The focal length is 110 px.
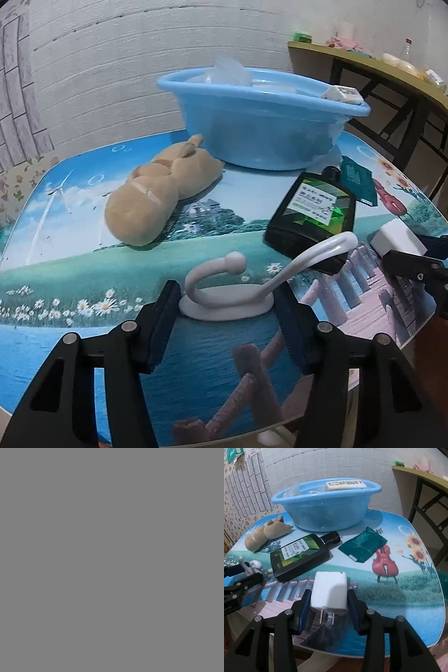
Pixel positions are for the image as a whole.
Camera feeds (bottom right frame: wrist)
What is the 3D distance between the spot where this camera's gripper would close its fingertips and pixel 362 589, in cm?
4.3

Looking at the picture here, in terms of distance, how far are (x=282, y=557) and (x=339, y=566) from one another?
88 millimetres

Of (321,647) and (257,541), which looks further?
(257,541)

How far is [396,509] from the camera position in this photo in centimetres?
64.8

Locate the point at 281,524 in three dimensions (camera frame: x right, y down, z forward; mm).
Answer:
(-122, -82, 207)

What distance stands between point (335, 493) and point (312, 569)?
0.116 meters

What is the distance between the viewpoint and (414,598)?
11.4 centimetres

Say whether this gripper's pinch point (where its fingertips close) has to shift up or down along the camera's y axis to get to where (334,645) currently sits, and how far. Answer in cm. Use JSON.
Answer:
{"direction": "down", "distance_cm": 5.1}

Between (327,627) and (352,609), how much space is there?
43 millimetres

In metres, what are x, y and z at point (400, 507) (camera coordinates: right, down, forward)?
(0.501, -0.401, 0.629)

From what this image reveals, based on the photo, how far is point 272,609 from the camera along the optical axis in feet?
0.381

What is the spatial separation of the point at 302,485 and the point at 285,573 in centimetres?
29.6

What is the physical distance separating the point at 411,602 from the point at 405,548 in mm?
111

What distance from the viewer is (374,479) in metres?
0.517

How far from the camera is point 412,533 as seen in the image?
217mm

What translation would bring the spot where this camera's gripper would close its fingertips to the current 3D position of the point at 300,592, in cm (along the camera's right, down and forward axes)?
(-4.1, 0.2, 0.7)

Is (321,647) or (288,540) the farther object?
(288,540)

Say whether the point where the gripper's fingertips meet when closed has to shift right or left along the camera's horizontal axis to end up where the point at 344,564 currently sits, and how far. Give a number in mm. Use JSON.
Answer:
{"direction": "right", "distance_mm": 20}

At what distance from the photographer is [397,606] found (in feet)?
0.366

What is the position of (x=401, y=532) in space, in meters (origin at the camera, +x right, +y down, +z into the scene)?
(0.161, -0.069, 0.218)

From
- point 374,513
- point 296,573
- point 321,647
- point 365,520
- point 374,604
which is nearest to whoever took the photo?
point 321,647

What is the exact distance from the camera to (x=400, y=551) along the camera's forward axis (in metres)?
0.176

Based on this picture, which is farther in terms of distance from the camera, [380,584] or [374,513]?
[374,513]

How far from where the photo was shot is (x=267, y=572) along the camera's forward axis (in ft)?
0.522

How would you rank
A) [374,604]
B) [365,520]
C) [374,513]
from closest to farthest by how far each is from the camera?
[374,604] < [365,520] < [374,513]

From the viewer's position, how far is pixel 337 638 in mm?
93

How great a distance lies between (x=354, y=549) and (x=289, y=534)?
16.0 centimetres
